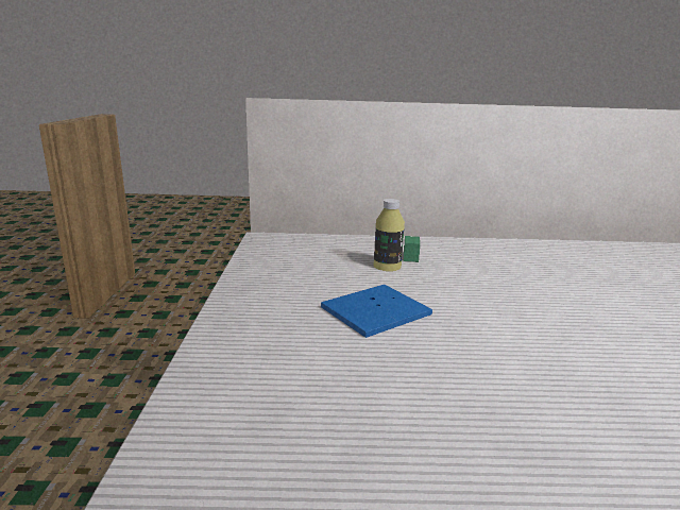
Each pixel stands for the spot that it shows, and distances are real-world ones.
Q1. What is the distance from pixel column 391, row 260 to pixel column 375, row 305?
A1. approx. 175 mm

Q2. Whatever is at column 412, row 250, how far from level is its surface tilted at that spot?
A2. approx. 90 degrees

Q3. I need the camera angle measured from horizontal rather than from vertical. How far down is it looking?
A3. approx. 20 degrees

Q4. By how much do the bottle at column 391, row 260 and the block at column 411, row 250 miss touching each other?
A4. approx. 17 mm

